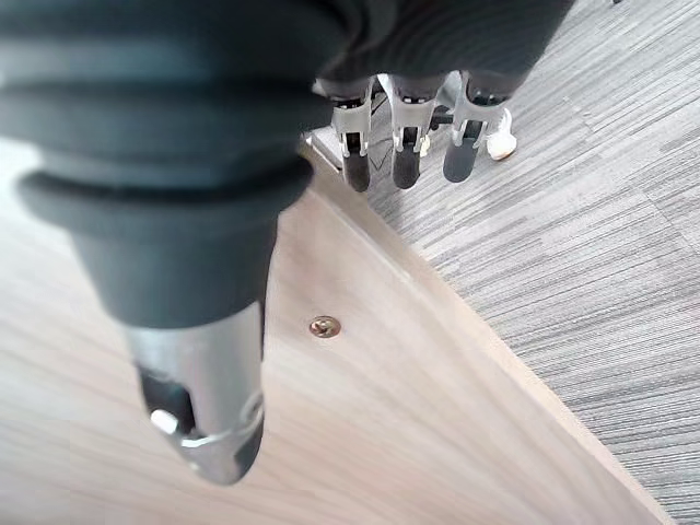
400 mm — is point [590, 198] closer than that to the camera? no
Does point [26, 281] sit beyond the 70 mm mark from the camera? yes
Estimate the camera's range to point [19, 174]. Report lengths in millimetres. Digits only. 91
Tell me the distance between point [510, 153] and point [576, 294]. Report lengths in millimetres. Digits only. 558
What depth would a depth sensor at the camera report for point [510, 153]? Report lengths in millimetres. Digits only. 1078
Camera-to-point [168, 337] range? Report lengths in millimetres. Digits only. 64
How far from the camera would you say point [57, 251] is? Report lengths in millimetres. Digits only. 102
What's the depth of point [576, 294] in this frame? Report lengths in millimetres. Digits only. 720
